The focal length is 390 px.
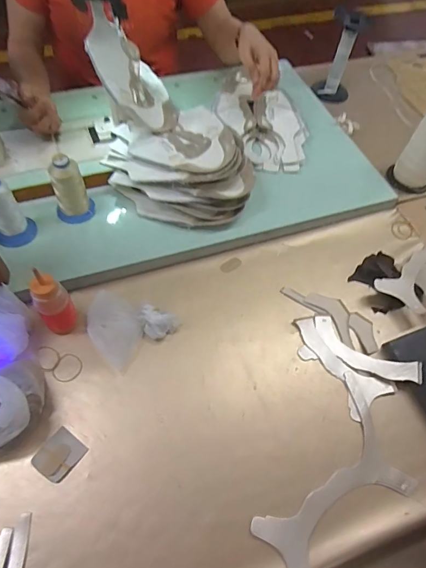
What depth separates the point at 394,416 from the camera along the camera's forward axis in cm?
58.3

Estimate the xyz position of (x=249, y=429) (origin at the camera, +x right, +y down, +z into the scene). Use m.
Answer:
(0.055, 0.217, 0.555)

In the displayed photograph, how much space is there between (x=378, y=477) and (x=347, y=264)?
38.1 cm

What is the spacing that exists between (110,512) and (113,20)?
78.3 centimetres

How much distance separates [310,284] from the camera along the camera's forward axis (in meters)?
0.719

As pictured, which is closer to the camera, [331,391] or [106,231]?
[331,391]

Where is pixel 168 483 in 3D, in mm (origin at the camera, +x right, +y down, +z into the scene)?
(-62, 279, 513)

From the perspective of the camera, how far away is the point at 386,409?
58.9cm

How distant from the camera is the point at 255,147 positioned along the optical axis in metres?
0.884

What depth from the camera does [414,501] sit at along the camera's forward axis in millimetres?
512

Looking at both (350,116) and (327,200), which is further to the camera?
(350,116)

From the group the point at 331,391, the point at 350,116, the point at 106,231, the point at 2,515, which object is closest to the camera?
the point at 2,515

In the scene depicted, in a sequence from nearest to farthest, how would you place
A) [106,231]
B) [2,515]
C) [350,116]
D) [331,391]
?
1. [2,515]
2. [331,391]
3. [106,231]
4. [350,116]

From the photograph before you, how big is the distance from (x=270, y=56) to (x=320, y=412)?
68.9cm

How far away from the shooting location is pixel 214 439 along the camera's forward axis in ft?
1.789

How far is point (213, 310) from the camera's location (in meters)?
0.673

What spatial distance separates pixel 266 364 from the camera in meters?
0.620

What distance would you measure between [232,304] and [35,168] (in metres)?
0.469

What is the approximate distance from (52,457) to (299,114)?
0.840m

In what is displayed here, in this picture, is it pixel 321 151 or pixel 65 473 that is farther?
pixel 321 151

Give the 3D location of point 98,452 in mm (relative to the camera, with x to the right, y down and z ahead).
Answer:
(-162, 240, 529)

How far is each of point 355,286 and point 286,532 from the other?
433mm

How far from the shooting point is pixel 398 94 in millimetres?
1112
